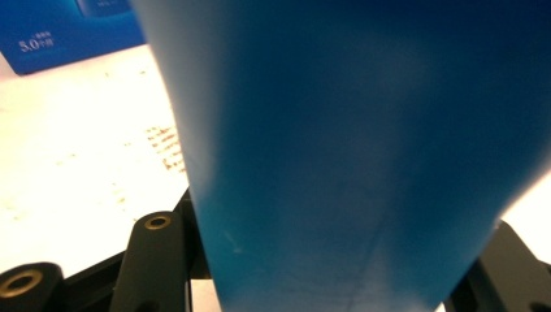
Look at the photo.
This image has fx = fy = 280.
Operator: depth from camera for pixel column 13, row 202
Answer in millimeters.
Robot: 207 millimeters
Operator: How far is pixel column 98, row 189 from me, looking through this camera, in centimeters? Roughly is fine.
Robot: 22 centimeters
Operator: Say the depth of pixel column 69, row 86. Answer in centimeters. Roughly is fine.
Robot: 32 centimeters
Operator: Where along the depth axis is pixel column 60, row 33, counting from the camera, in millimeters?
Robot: 335 millimeters
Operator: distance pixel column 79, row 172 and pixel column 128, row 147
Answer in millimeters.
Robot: 41 millimeters
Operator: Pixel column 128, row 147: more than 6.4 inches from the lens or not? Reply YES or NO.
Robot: YES
